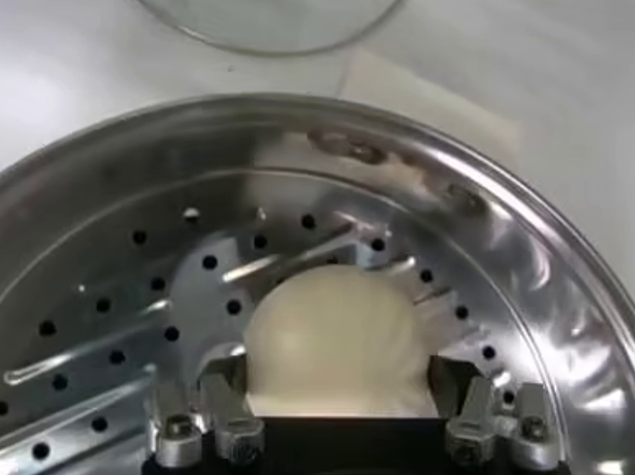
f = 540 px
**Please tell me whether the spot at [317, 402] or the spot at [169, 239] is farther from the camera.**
It would be the spot at [169, 239].

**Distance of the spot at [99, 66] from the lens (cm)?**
About 39 centimetres.

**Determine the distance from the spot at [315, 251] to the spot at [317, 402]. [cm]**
Roughly 7 centimetres in a straight line.

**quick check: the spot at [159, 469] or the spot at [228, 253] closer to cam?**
Going with the spot at [159, 469].

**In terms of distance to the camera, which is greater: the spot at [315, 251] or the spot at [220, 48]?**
That would be the spot at [220, 48].

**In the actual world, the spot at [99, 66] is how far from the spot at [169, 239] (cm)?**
That's roughly 22 centimetres.

